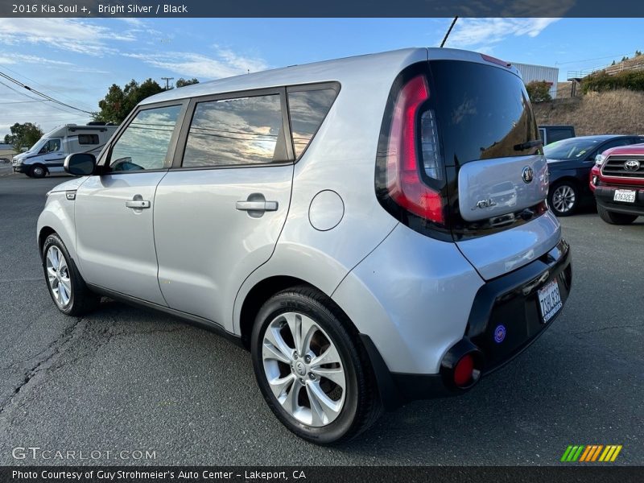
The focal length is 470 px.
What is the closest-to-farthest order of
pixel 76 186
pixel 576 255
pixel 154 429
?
pixel 154 429 → pixel 76 186 → pixel 576 255

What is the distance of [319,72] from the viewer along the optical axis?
2348 mm

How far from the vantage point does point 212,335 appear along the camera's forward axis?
3662 mm

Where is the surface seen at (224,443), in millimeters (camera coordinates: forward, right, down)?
(2385, -493, 1021)

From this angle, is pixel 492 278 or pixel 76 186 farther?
pixel 76 186

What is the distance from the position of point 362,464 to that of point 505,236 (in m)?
1.27

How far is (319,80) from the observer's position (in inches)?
91.3

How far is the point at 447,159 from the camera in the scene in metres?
2.03

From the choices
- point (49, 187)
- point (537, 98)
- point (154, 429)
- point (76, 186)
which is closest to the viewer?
point (154, 429)

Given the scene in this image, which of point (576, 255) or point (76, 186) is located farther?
point (576, 255)

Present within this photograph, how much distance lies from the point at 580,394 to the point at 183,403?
2296mm

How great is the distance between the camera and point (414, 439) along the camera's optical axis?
7.85 ft

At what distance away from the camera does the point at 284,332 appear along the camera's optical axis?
242cm

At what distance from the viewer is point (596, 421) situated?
2.47 m

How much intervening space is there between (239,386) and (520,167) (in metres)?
2.05

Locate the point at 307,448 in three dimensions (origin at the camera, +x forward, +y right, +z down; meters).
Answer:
(2.35, -0.07, 1.03)

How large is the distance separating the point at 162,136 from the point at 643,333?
370 centimetres

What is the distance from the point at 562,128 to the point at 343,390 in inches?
561

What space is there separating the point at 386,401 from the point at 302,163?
1.15 metres

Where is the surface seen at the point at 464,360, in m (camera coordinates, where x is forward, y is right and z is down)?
(1.97, 0.59, 0.49)

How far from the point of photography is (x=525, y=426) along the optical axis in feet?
8.09

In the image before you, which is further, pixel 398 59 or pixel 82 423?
pixel 82 423

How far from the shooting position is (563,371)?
2.97m
